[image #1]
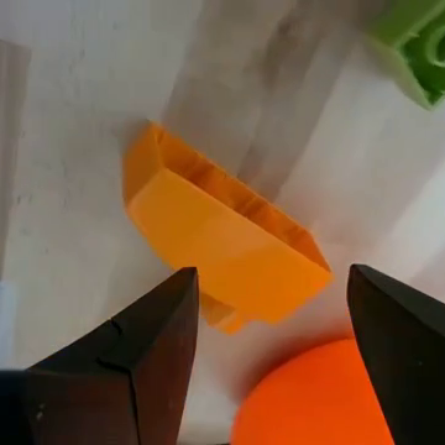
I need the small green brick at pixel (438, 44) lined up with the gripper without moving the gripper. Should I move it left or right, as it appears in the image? Left
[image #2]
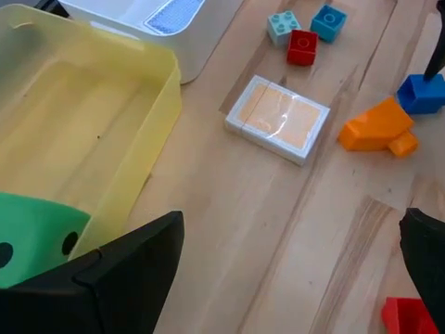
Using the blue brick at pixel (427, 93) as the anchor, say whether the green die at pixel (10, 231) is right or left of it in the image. Left
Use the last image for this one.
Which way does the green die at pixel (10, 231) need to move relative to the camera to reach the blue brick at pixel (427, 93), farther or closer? Farther
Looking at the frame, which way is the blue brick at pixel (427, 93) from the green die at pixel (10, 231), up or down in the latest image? Up
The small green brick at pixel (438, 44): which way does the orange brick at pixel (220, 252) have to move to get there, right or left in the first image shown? Right
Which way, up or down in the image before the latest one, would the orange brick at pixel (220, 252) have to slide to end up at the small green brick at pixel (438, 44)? Up
